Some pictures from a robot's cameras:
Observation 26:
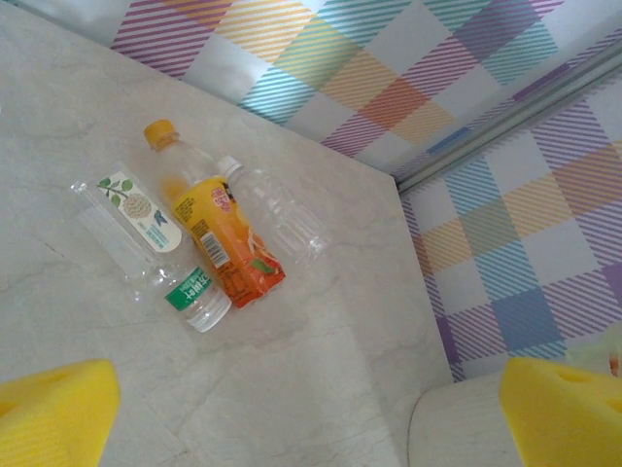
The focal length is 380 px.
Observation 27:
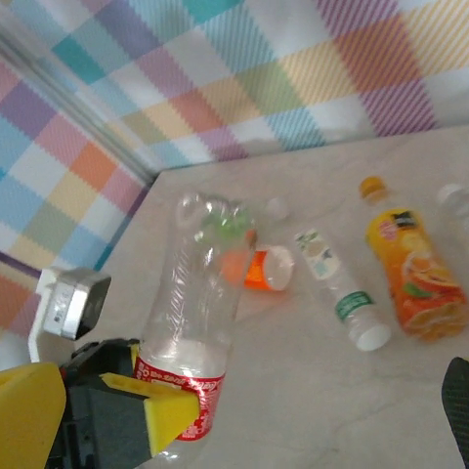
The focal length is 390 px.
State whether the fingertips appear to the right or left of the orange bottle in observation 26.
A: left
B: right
B
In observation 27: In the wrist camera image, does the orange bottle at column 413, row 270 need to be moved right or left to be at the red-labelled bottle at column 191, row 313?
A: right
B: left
B
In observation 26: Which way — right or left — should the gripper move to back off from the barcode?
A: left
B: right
B
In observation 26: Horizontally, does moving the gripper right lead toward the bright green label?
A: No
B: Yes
A
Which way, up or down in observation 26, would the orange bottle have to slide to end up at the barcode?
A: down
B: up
A
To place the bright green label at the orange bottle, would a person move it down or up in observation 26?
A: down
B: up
B
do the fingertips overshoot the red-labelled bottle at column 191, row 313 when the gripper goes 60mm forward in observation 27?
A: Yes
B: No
B
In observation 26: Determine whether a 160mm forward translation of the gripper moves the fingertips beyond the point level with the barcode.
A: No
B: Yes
A
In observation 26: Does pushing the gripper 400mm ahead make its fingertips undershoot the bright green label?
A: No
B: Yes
A
